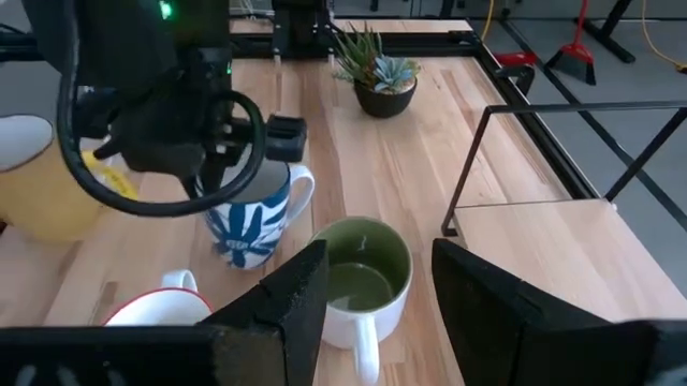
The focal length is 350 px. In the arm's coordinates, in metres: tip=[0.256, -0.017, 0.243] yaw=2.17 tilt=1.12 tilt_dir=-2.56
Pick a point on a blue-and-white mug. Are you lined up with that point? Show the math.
Blue-and-white mug: pixel (252, 219)
Spot straight below the gripper: below the image
Error right in the image ≈ -0.090 m
Error up in the image ≈ 0.133 m
Image right, in the arm's axes = (cos(yaw), sin(yaw)) = (cos(2.17), sin(2.17)) = (-0.564, 0.826)
Image up, in the arm's axes = (-sin(yaw), cos(yaw)) = (-0.826, -0.564)
Move = error right × image right + error up × image up = -0.090 × (-0.564, 0.826) + 0.133 × (-0.826, -0.564) = (-0.059, -0.149) m
New position = tip + move = (0.256, -0.017) + (-0.059, -0.149) = (0.197, -0.166) m
Length of the move = √((-0.059)² + (-0.149)²) = 0.160 m
Lined up (within 0.02 m)? 0.160 ≥ 0.02, so no
